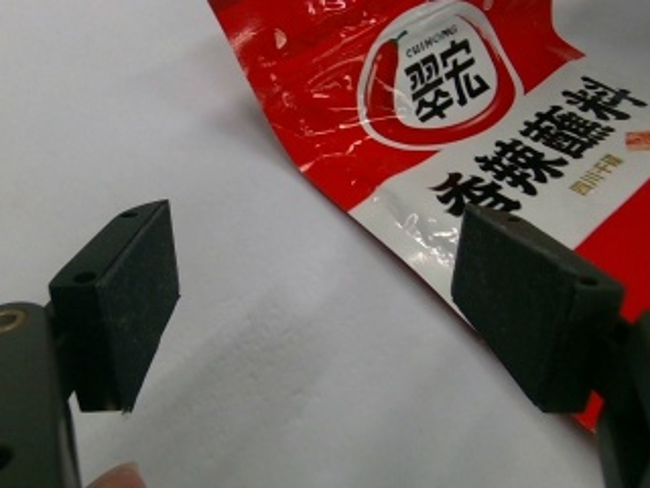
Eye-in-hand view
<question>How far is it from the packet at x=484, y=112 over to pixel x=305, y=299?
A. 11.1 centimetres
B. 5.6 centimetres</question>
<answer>A</answer>
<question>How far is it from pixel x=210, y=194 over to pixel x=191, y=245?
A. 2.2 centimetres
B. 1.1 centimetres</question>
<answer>A</answer>
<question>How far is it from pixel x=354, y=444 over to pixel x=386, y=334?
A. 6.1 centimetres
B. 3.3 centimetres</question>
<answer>B</answer>
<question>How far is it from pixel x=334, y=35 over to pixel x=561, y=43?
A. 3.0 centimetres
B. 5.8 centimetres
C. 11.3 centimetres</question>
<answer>C</answer>
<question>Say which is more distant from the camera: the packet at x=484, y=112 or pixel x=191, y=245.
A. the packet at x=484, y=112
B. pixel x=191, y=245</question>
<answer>A</answer>
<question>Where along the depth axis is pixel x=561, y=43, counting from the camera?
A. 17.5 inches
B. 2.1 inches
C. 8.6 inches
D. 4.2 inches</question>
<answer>C</answer>
